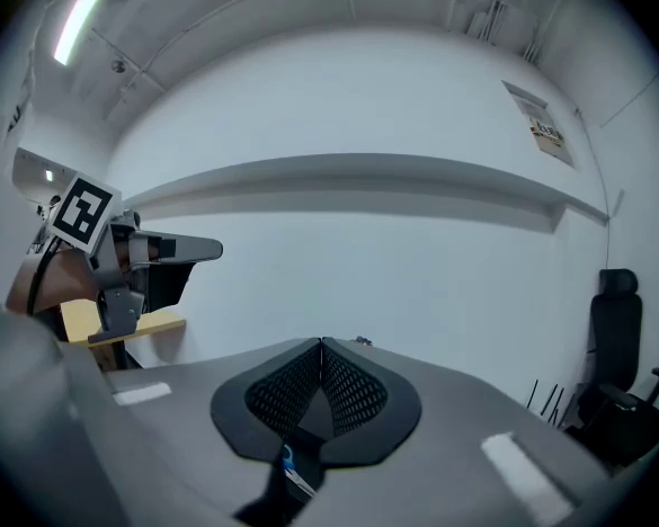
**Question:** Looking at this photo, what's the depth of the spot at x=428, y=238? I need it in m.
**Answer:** 0.617 m.

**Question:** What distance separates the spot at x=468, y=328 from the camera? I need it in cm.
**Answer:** Roughly 56.8 cm from the viewpoint.

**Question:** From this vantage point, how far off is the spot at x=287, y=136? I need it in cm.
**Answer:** That's 55.4 cm.

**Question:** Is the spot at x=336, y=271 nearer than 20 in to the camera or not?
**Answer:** Nope.

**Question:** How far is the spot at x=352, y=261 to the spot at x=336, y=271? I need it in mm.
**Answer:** Roughly 74 mm in a straight line.

